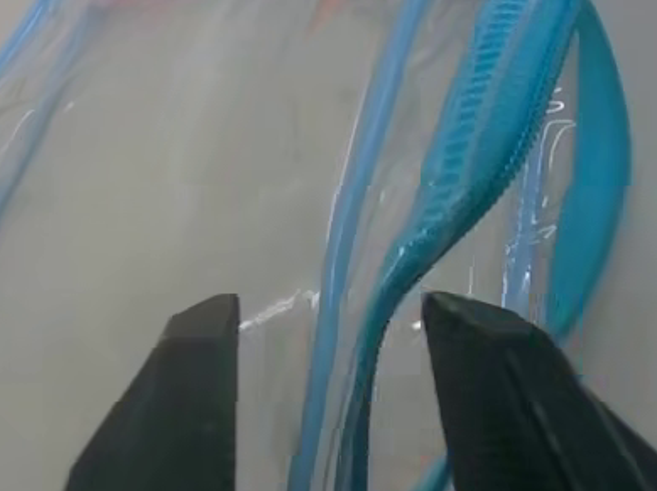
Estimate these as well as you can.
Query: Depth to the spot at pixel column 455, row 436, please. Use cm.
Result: roughly 8.8 centimetres
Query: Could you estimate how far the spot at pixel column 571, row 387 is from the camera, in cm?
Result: roughly 7.2 centimetres
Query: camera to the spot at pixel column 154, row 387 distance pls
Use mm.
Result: roughly 71 millimetres
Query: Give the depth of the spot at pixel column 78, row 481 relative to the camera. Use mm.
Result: roughly 63 millimetres
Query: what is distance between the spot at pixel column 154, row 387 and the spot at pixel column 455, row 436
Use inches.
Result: roughly 1.6 inches
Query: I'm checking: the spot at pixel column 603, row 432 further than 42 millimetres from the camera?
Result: yep
